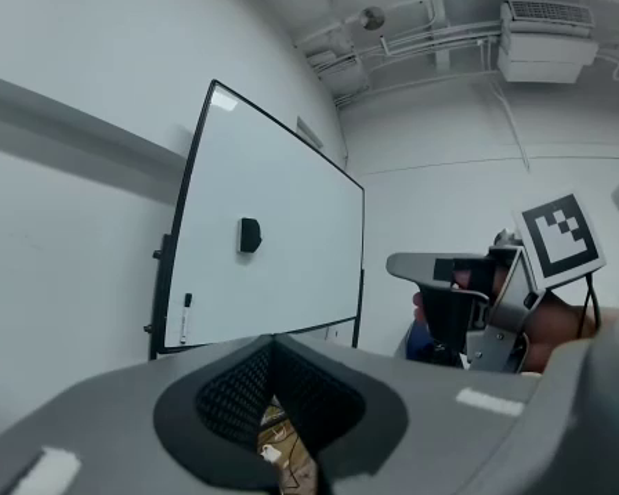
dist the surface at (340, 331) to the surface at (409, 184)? The distance is about 1.52 m.
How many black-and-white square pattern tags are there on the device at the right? Just one.
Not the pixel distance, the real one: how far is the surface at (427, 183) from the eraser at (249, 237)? 1.87 m or so.
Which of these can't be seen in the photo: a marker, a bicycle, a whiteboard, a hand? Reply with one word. Bicycle
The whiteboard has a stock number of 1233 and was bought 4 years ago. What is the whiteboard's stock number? The whiteboard's stock number is 1233.
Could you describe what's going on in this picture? A whiteboard on a dark stand is set up in a room with pale walls and exposed pipes and ducts overhead. A marker and a dark eraser-like object are attached to the board. At the right, a hand is holding a grey gripper-like device with a black-and-white square pattern on it, and the camera's own gripper fills the bottom of the view.
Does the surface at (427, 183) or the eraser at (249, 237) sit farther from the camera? The farther one is the surface at (427, 183).
